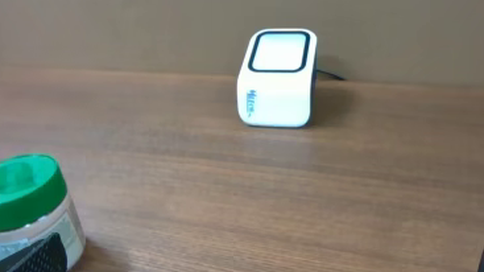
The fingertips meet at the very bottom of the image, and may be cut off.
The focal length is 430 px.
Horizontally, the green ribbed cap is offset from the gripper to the left.
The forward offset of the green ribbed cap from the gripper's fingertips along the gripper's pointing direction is 171 mm.
